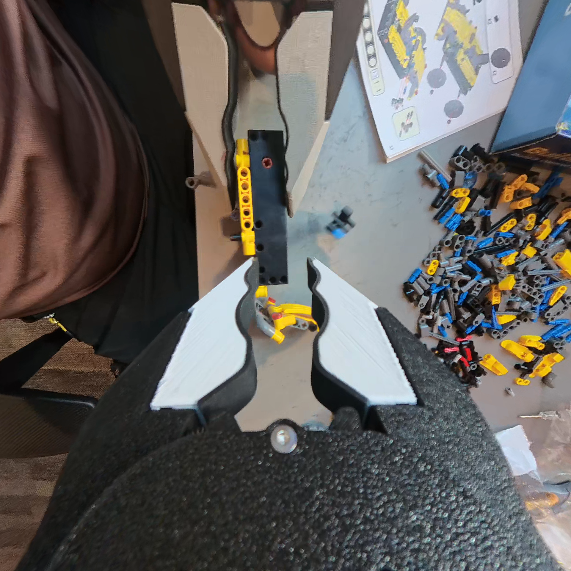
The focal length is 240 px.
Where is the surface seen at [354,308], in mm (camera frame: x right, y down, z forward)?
(28, 9, 96)

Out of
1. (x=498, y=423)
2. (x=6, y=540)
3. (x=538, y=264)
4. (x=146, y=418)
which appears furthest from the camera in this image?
(x=6, y=540)

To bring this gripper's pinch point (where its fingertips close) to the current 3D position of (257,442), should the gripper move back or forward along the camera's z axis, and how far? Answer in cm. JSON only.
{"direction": "back", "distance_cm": 10.2}

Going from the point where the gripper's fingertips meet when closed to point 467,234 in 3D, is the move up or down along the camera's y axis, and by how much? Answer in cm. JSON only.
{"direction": "up", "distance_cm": 3.6}

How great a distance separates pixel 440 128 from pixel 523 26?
9.1 centimetres

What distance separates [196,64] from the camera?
0.120m

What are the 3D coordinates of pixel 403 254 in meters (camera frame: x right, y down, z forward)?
(0.119, -0.032, 0.243)

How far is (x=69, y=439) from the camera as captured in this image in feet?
0.949

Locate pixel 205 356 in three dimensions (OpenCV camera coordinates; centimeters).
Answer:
(-2.5, 2.2, 7.5)

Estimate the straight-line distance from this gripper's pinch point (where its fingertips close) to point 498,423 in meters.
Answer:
0.366

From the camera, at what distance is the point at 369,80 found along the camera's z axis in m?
0.198

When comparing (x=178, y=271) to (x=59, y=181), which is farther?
(x=178, y=271)

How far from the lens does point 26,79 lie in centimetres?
17.6

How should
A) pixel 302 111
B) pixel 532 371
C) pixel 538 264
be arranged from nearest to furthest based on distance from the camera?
1. pixel 302 111
2. pixel 538 264
3. pixel 532 371

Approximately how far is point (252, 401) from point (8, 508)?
1975 millimetres

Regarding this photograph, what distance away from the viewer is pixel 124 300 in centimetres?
32.5

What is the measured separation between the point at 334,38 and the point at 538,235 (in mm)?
264

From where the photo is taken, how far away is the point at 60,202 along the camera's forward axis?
0.698 feet

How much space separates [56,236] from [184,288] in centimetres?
14.4

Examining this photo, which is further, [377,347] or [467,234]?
[467,234]

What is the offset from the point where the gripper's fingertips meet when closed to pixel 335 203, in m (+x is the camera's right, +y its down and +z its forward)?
(0.048, -0.064, 0.075)

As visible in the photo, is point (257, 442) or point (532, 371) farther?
point (532, 371)

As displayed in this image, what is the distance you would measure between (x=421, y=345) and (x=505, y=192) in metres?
0.236

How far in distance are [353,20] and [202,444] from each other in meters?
0.166

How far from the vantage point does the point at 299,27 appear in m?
0.108

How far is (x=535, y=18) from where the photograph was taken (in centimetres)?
19.1

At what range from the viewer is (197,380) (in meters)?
0.068
